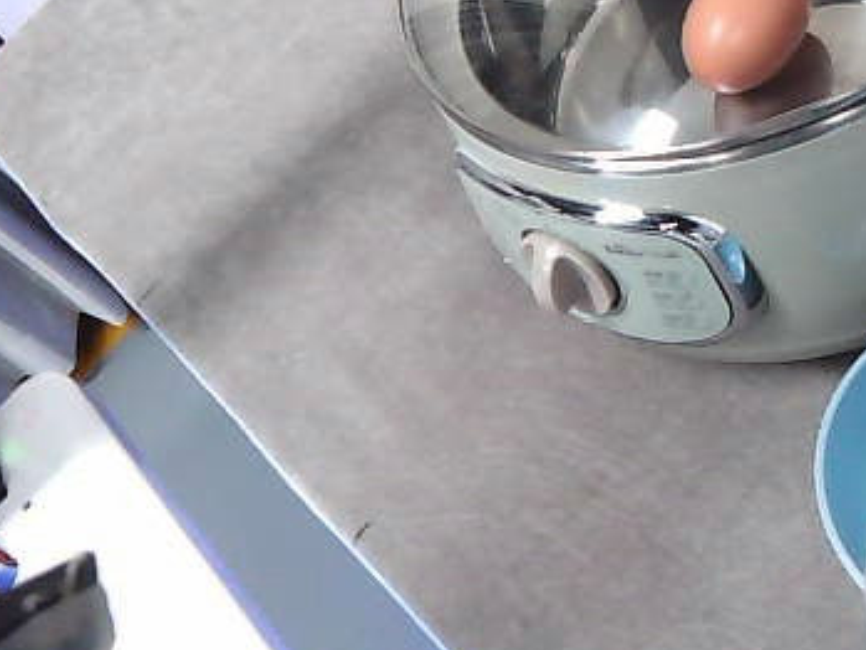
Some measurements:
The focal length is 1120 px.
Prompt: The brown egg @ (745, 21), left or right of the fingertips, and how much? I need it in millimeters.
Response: right by 88

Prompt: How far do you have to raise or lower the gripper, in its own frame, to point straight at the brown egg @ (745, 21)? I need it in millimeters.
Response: up by 42

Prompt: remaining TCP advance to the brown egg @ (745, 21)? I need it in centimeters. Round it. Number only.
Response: 31

